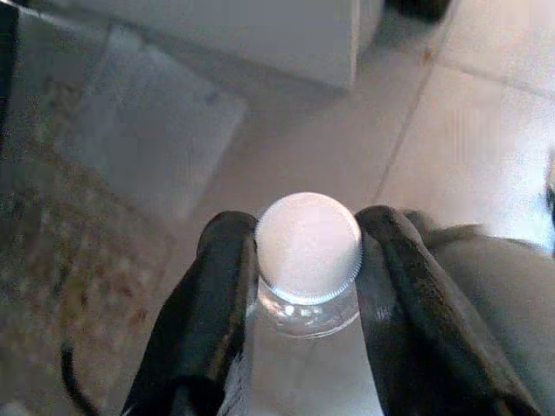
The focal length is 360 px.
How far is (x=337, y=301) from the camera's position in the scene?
9.4 cm

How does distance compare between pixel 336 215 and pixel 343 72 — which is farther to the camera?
pixel 343 72

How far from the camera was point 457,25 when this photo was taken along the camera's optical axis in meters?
0.569

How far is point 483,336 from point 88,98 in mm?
873

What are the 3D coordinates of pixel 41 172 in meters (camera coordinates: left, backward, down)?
(0.546, -0.825, -0.082)

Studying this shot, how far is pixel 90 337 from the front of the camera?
0.869 m

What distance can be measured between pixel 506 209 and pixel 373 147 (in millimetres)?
246

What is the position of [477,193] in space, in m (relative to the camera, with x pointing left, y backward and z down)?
(-0.341, -0.603, -0.024)

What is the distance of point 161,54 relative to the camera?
681mm

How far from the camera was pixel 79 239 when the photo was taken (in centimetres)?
82.0

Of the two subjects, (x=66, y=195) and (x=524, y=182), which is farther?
(x=66, y=195)

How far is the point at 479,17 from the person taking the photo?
1.840ft

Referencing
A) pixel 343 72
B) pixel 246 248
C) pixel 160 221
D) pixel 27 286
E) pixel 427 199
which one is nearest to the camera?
pixel 246 248

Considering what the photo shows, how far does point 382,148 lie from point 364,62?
148 millimetres

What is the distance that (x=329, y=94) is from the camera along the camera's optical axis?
618 millimetres

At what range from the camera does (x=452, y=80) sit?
58.2cm

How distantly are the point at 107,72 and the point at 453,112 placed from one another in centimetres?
67.0

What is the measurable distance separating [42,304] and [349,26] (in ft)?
3.097

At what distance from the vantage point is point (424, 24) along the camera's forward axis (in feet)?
1.884

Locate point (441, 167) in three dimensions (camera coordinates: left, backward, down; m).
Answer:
(-0.281, -0.608, -0.069)

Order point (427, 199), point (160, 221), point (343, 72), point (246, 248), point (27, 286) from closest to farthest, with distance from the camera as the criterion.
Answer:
point (246, 248), point (343, 72), point (427, 199), point (160, 221), point (27, 286)

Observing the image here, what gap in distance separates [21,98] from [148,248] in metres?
0.460

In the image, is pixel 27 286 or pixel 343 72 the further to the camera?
pixel 27 286
